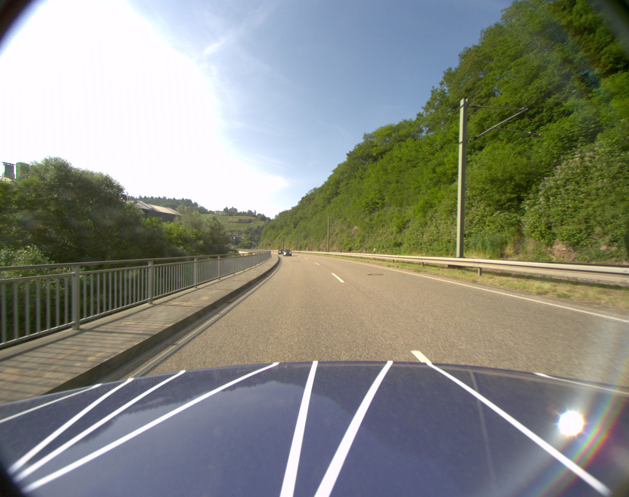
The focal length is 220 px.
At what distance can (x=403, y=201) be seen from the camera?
127 ft

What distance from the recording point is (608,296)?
476 centimetres

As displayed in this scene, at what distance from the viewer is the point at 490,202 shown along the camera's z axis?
17.1 metres

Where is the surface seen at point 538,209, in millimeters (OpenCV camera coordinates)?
(14233, -2645, 14109)

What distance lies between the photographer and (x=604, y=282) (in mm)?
4769

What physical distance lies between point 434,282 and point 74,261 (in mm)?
31070

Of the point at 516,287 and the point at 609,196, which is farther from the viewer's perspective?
the point at 609,196

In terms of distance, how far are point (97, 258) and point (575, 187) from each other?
40513 mm

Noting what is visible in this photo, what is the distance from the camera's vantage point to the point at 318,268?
18.5 meters

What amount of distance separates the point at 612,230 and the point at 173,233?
51.6 meters

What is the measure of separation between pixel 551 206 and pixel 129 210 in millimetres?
42216

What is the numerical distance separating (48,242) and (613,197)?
40226 millimetres

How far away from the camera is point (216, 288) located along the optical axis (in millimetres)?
8986

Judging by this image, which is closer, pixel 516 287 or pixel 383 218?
pixel 516 287

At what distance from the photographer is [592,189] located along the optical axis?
38.2 feet

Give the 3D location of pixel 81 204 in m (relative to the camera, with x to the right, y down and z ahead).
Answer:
(-23.93, -4.74, 22.57)

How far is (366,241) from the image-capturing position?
43462 mm

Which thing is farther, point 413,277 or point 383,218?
point 383,218

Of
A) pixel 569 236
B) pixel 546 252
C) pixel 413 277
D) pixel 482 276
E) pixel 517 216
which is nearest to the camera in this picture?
pixel 482 276

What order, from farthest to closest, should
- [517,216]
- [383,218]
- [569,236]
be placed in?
[383,218] → [517,216] → [569,236]

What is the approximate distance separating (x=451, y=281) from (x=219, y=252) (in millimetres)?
66168

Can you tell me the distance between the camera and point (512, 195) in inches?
606

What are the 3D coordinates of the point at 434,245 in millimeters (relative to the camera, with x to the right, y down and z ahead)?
(12838, -585, 23936)
